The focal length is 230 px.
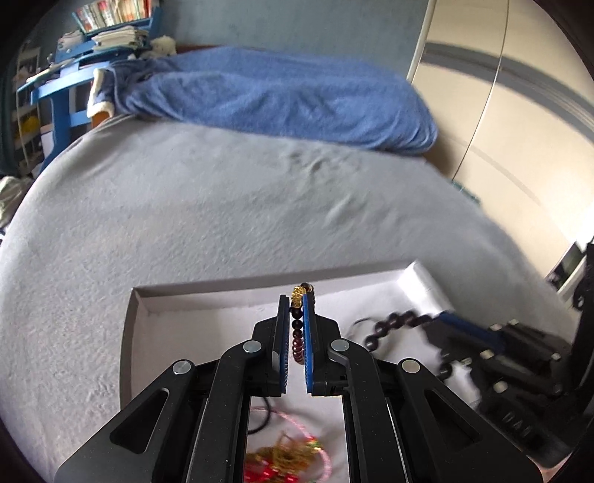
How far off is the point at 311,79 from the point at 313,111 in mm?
197

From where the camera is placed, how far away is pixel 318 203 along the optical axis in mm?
376

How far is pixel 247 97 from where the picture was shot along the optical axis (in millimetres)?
635

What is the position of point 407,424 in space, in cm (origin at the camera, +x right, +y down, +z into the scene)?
(3.3, 5.4, 4.7)

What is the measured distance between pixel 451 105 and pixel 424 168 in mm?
914

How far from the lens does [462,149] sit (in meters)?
1.109

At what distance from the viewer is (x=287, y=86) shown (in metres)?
0.675

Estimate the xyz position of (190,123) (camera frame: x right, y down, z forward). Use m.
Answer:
(-0.348, -0.397, 0.611)

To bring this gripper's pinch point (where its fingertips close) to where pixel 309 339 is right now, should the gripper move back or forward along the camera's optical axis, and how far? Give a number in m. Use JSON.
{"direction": "back", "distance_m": 0.047}

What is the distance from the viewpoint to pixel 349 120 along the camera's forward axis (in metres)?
0.740

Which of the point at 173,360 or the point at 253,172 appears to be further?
the point at 253,172

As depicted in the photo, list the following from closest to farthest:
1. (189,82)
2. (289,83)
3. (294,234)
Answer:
(294,234) < (189,82) < (289,83)

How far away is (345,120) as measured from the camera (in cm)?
73.9

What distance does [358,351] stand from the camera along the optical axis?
0.075m

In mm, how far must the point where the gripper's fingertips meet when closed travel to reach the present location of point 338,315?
96

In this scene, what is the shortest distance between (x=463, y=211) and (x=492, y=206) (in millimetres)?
769

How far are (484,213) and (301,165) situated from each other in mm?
682

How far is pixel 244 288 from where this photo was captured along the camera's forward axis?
0.185 metres

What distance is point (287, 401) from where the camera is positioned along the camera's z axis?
5.64 inches

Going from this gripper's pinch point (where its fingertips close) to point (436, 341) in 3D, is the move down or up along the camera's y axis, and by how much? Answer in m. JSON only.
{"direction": "down", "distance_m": 0.029}

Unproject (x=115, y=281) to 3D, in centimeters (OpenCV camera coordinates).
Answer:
(-18.6, 3.7, 17.9)

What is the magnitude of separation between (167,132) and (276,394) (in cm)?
68.9

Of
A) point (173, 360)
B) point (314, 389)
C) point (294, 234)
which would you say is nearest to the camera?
point (314, 389)

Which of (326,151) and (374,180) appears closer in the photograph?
(374,180)

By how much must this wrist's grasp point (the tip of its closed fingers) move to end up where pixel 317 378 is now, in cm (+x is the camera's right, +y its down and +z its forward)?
(0.7, 0.9, -6.5)

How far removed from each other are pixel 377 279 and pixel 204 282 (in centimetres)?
17.8

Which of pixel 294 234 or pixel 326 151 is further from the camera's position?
pixel 326 151
